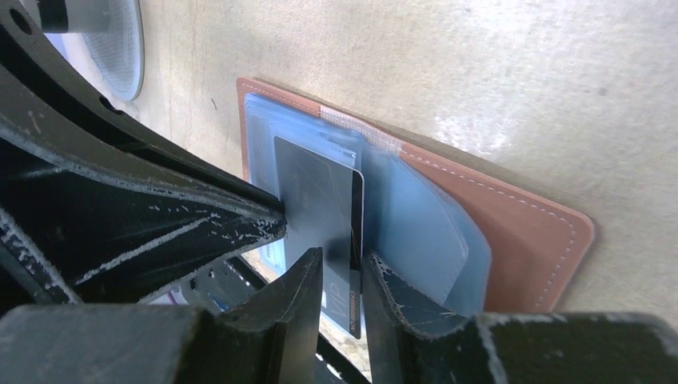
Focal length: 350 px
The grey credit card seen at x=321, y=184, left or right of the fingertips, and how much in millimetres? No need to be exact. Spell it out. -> Left: eight millimetres.
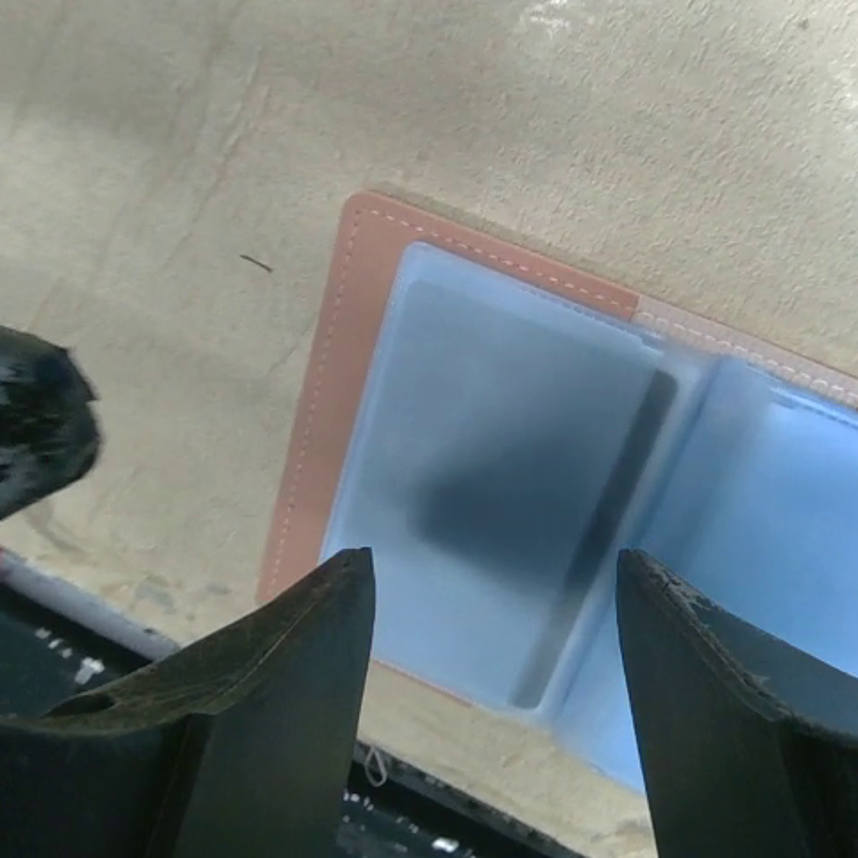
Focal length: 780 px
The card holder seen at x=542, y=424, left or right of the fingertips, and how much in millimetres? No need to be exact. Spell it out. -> Right: ten millimetres.
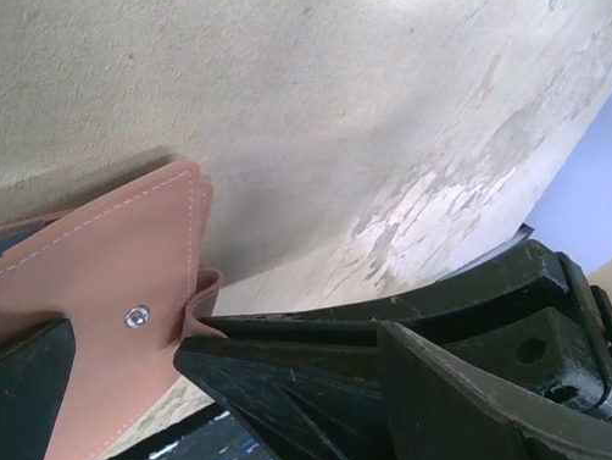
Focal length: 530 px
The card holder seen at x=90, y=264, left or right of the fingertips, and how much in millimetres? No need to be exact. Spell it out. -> Left: thirty-four millimetres.
